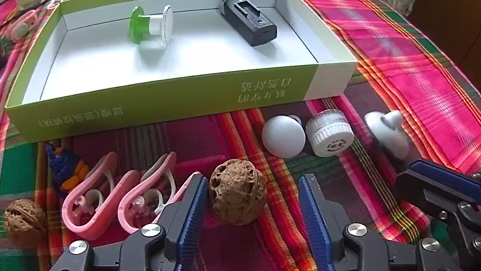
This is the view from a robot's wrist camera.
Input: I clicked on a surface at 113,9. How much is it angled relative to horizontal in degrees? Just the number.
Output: 83
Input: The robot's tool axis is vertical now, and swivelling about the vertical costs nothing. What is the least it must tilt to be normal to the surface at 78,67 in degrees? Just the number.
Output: 1
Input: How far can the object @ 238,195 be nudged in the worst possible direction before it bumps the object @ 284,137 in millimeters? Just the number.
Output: 25
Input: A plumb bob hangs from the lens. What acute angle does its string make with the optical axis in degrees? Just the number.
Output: 35
